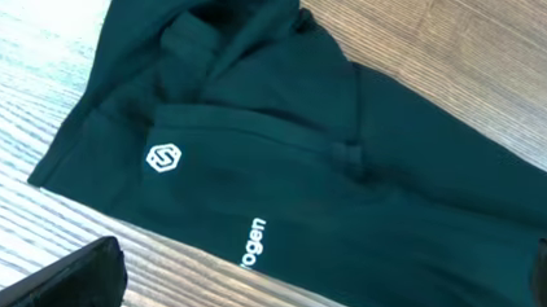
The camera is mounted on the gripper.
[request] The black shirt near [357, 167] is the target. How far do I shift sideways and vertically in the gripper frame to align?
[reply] right 20 millimeters / down 110 millimeters
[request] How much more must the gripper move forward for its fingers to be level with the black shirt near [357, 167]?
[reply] approximately 200 millimeters
